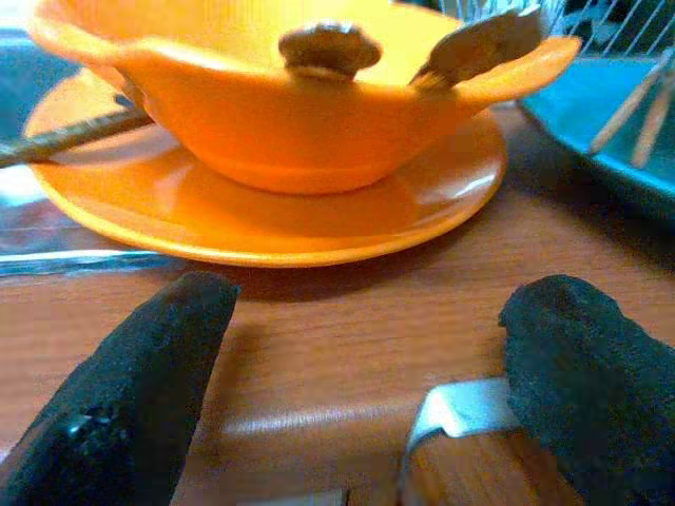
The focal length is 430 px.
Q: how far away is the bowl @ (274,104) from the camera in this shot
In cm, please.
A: The depth is 9.9 cm.
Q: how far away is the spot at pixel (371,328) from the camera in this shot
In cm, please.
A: The depth is 12.3 cm.
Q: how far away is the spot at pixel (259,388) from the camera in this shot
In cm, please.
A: The depth is 10.6 cm.
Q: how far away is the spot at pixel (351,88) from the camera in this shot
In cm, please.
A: The depth is 9.5 cm.
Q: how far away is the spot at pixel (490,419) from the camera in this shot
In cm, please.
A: The depth is 10.2 cm.
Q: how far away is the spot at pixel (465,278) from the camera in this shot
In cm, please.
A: The depth is 14.1 cm.
